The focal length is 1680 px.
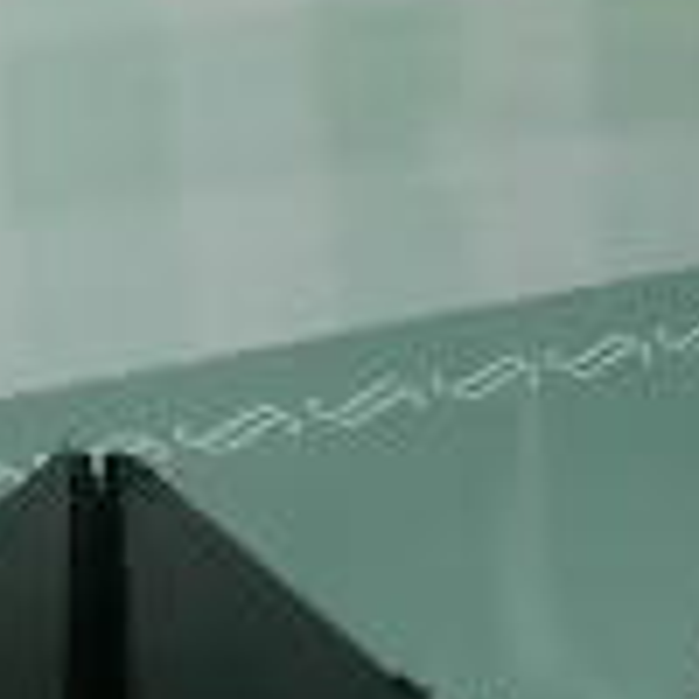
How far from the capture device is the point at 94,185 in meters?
0.379

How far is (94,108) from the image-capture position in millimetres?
376

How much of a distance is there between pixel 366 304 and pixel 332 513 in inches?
2.08

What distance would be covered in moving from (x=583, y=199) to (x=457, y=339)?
0.168 ft

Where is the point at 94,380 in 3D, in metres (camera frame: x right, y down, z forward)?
(-0.059, 0.007, 0.386)

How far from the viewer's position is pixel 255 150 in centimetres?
39.8

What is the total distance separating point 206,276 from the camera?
39.6 cm

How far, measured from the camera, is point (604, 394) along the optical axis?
460 millimetres

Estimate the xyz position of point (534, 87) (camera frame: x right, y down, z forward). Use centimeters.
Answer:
(4.7, -6.7, 43.5)

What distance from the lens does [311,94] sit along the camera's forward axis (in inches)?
15.88

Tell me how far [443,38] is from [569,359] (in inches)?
3.66

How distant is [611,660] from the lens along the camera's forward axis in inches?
18.65

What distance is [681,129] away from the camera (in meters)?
0.460

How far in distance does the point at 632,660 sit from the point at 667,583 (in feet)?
0.076

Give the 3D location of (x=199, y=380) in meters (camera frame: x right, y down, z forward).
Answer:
(-0.036, 0.008, 0.399)

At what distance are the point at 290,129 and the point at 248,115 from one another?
12 millimetres

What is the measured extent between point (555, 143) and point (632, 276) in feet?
0.145

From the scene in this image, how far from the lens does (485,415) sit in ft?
1.451
